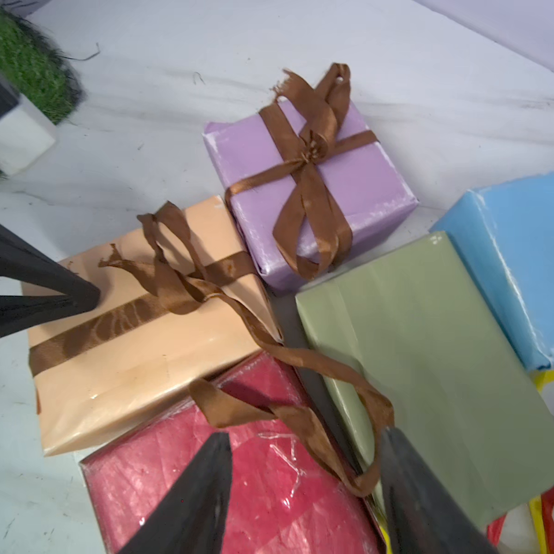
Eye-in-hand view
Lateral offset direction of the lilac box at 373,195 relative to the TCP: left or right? That's right.
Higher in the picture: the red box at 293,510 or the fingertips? The fingertips are higher in the picture.
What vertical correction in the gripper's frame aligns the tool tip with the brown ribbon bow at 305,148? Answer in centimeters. Move the gripper 5.8 cm up.
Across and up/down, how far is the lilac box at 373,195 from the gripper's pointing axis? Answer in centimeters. Move the gripper 5.4 cm right and 2.9 cm up.
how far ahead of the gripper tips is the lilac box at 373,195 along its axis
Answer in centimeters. 18.1 cm forward.
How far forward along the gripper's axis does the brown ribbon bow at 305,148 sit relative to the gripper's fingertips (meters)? Approximately 0.203 m.
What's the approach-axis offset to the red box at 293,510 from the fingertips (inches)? 1.6 in more.
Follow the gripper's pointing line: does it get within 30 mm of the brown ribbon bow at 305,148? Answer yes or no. no
